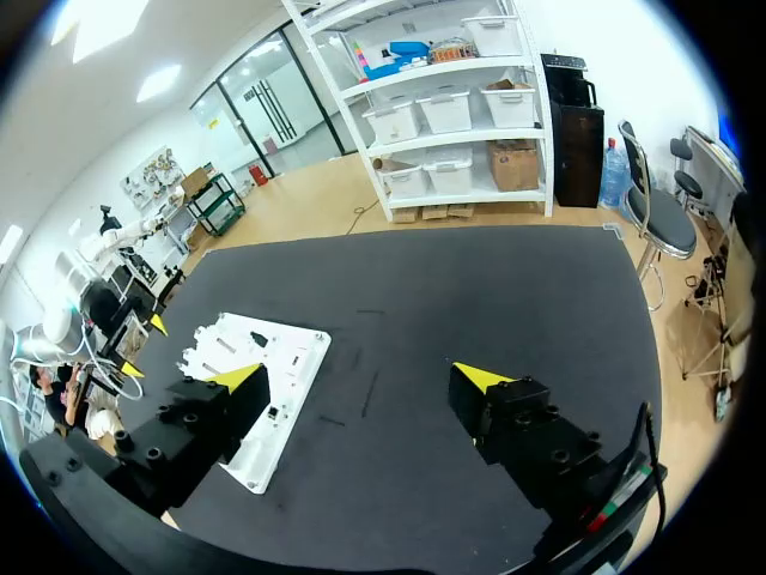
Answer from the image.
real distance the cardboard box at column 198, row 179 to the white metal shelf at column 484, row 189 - 3.22 meters
